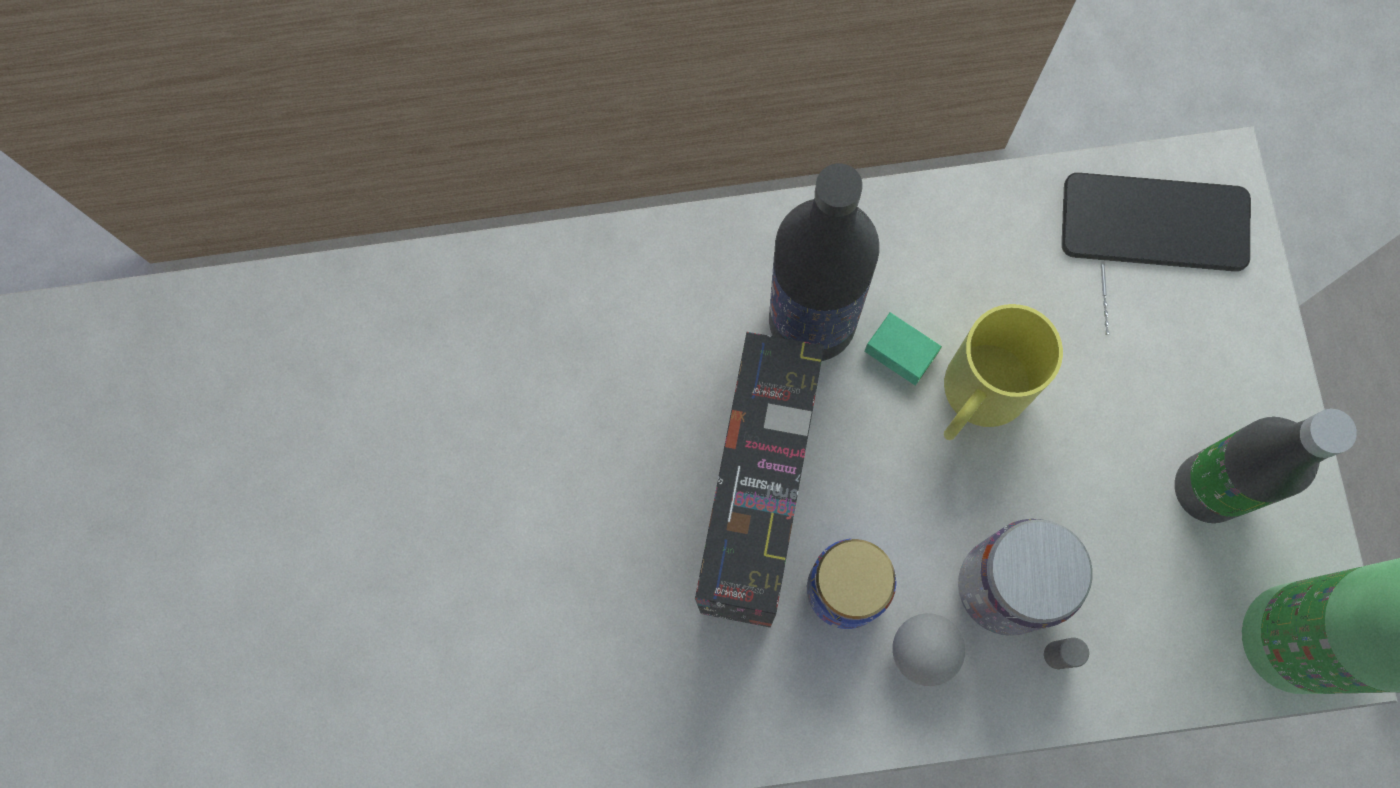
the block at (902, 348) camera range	110.1 centimeters.
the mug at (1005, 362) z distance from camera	111.8 centimeters.
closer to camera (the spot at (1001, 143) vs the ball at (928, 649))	The ball at (928, 649).
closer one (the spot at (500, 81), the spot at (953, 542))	The spot at (953, 542).
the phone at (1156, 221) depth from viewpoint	113.9 centimeters.
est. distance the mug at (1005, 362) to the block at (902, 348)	9.2 centimeters.
